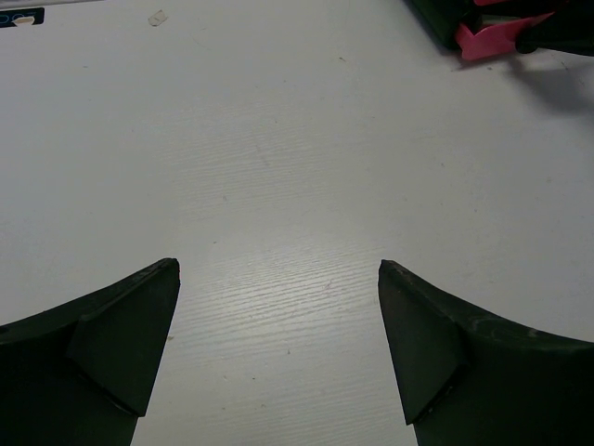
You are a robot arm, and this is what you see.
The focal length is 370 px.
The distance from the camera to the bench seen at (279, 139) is 0.43 metres.
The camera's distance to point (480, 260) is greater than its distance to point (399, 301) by 0.26 metres.
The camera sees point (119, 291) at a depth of 0.10 metres.
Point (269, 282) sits 0.36 metres from the camera.
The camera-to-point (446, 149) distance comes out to 0.44 metres.
